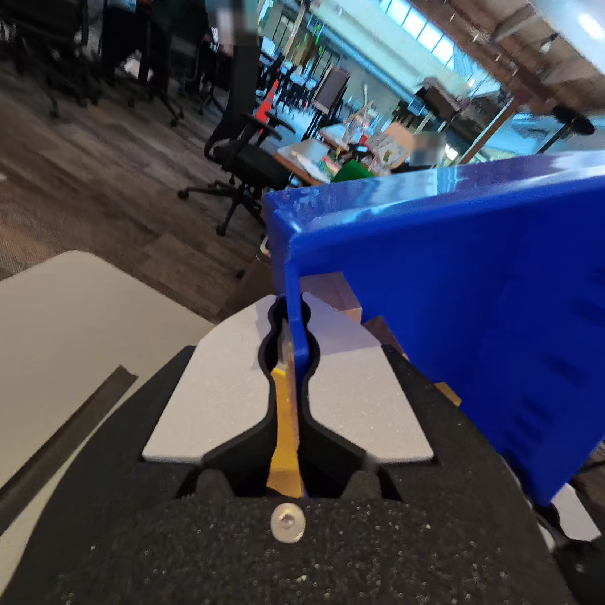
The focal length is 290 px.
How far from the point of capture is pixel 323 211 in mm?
98

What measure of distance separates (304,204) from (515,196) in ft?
0.22

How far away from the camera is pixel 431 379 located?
26.8 centimetres

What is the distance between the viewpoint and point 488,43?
517.3 centimetres

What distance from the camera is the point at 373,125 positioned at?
3.85 metres

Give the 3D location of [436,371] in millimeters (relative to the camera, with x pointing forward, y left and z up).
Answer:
(265, -119, -63)

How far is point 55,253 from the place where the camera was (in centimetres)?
119.7

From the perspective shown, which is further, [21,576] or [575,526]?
[575,526]

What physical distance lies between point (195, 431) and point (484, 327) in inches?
10.24

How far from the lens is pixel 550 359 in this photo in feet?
0.71

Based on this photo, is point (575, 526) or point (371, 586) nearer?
point (371, 586)

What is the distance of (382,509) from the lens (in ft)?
0.16

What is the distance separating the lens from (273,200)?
0.412ft

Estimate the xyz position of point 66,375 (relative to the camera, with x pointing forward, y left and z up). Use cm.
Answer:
(28.2, 23.9, -7.4)

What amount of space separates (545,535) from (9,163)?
7.347ft

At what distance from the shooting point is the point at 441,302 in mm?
227

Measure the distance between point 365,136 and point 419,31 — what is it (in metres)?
4.45

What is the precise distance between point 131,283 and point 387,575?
45.4 centimetres

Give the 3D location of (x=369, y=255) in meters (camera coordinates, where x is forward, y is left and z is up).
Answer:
(0.186, -0.041, 0.029)

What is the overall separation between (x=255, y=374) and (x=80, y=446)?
270 mm
